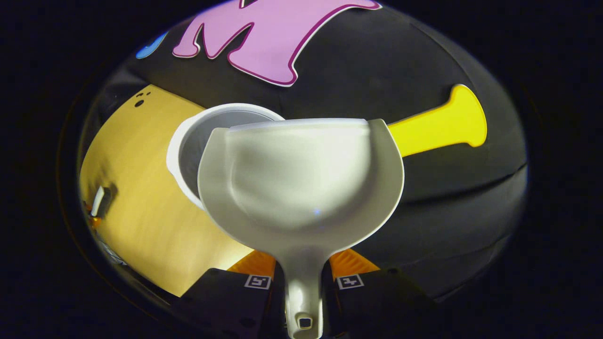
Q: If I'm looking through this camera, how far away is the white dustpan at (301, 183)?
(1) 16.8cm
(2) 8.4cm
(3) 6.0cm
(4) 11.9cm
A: (1) 16.8cm
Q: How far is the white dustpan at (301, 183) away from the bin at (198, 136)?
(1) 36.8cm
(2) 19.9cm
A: (2) 19.9cm
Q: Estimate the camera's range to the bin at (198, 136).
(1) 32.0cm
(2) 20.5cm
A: (2) 20.5cm
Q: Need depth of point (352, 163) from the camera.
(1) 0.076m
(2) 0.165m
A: (2) 0.165m
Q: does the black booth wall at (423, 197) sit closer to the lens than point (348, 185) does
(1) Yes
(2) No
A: (2) No
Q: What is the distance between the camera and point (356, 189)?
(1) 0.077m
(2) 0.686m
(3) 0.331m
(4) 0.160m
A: (4) 0.160m
